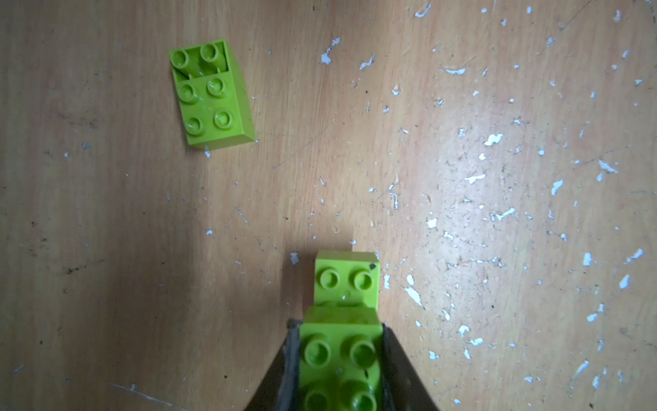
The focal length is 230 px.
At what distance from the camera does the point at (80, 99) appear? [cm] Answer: About 14.0 cm.
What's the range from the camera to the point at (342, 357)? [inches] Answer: That's 3.1 in.
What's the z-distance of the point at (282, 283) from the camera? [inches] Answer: The depth is 5.9 in.
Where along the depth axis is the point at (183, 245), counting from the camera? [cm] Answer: The point at (183, 245) sits about 14.7 cm away.
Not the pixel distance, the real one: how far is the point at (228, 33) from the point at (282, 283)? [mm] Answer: That's roughly 147 mm.
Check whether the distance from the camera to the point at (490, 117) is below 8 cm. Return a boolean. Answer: False
